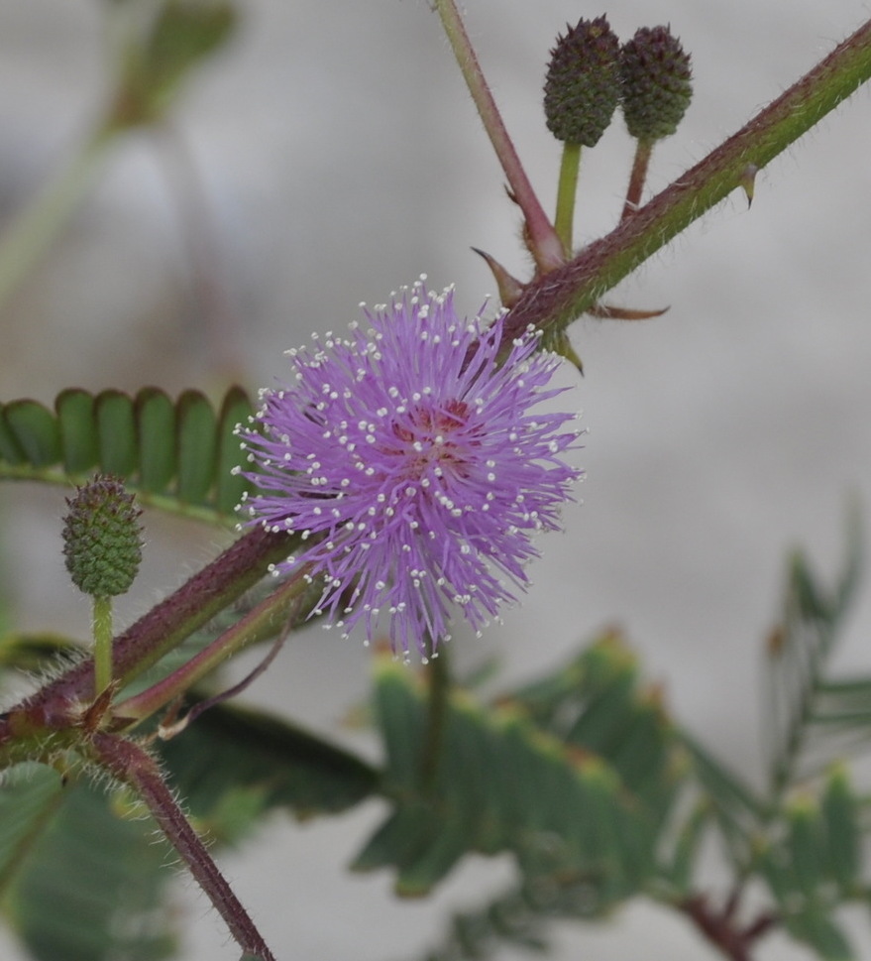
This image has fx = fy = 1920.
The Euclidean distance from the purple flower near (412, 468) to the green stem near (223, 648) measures 1.7 cm.
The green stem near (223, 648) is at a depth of 10.5 cm.
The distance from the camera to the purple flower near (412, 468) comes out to 11.4 cm.
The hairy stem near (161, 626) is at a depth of 10.5 cm.
